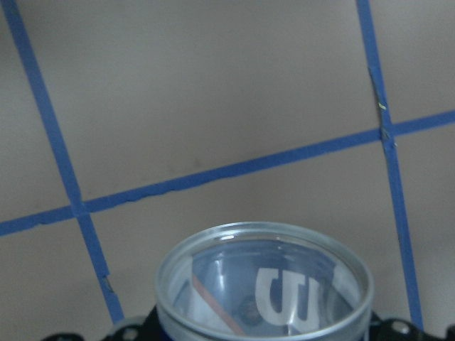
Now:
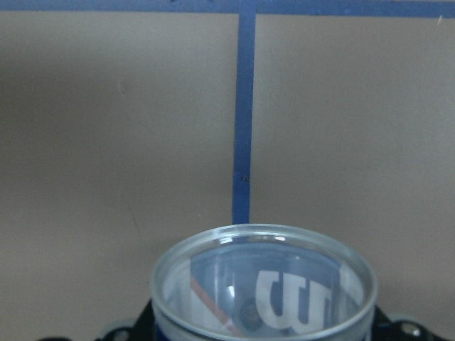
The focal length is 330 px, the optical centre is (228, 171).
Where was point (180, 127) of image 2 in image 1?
out of view
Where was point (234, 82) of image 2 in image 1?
out of view
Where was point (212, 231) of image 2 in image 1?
moved
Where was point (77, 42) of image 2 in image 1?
out of view
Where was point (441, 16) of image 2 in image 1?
out of view
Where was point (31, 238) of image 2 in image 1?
out of view
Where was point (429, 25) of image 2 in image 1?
out of view
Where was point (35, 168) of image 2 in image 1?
out of view
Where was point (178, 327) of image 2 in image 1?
moved
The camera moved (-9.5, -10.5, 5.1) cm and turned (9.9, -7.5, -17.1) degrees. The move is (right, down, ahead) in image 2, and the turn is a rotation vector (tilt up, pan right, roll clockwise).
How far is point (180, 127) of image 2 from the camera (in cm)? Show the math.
Match in image 1: out of view, so can't triangulate
Depth ≈ 20.3 cm
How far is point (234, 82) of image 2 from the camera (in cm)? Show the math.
Match in image 1: out of view, so can't triangulate
Depth ≈ 20.2 cm
